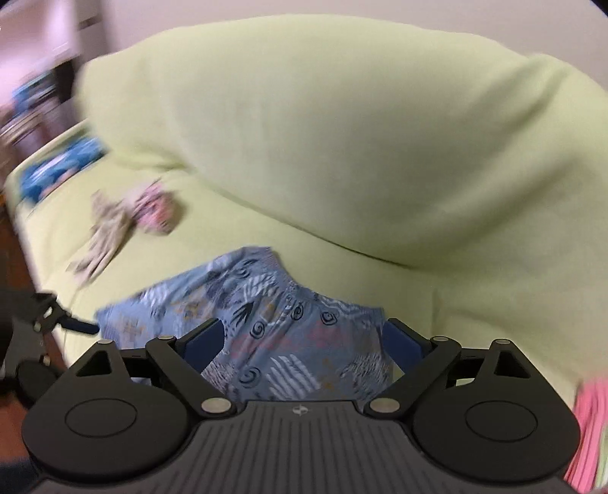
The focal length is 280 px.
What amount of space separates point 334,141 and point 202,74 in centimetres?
36.6

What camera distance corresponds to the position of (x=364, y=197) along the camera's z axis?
502 millimetres

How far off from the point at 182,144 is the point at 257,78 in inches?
15.18

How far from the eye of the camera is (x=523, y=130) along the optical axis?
261 millimetres

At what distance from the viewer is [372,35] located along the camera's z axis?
0.312m

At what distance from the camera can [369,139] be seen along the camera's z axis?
1.369ft

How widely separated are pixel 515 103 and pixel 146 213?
785 mm

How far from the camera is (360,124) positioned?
407 mm

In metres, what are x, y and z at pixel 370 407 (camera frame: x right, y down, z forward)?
(0.016, 0.033, 0.057)

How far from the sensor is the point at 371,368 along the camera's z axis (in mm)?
440

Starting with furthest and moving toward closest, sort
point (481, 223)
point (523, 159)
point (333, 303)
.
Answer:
point (333, 303)
point (481, 223)
point (523, 159)

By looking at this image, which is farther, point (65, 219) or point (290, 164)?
point (65, 219)

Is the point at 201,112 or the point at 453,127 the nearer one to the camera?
the point at 453,127

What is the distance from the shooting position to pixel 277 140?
1.724 feet

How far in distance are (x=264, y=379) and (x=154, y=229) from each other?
46.0cm

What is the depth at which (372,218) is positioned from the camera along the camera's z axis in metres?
0.526

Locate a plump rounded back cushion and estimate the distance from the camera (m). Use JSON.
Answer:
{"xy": [342, 133], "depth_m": 0.438}

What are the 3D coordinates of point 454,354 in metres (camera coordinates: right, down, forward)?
(0.049, 0.030, 0.077)
